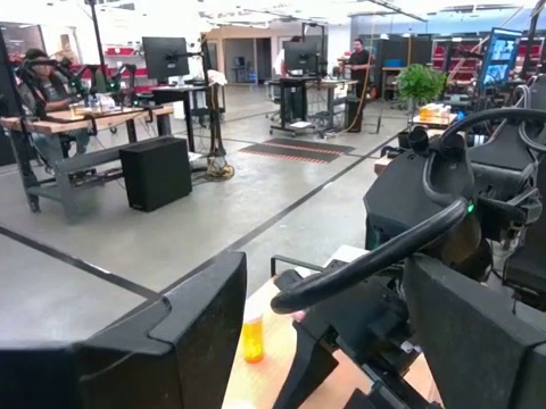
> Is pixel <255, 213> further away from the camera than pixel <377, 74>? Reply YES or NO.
NO
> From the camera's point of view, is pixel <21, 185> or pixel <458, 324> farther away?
pixel <21, 185>
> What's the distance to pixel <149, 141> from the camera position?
3.52m
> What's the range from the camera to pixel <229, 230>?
2.95m
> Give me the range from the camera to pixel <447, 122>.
1.94m
